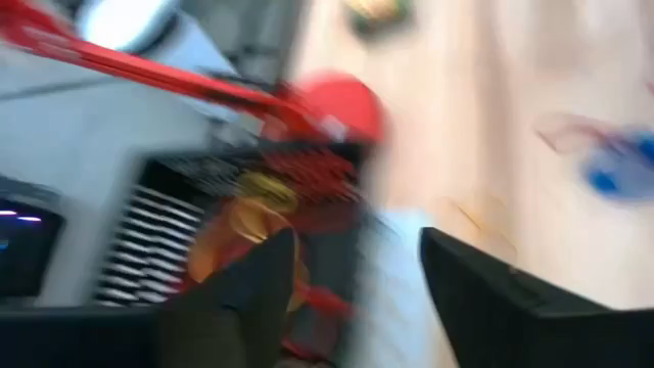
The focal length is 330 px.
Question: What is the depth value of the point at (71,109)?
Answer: The camera is 249.5 centimetres from the point at (71,109).

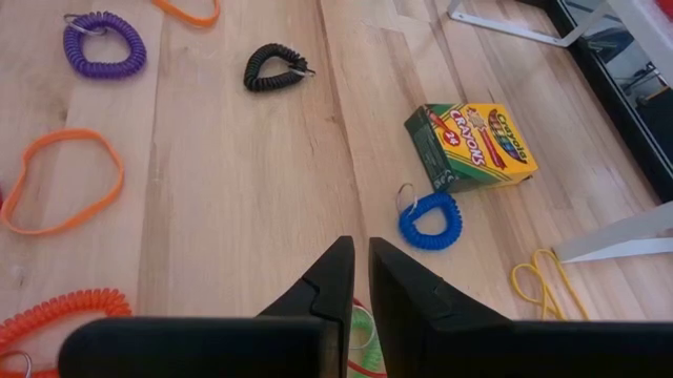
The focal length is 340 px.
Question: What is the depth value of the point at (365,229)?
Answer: The camera is 23.9 centimetres from the point at (365,229).

